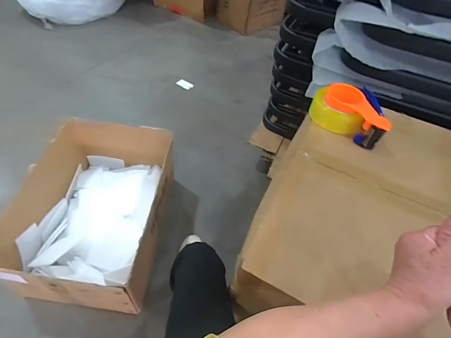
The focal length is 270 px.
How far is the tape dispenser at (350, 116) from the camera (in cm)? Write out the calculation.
Edge pixels: (314, 95), (389, 130)
Actual size ≈ 17.9 cm
Apparent size = √((389 - 314)² + (130 - 95)²) = 83 px
Distance = focal length · actual size / apparent size = 270 · 17.9 / 83 = 58.2 cm
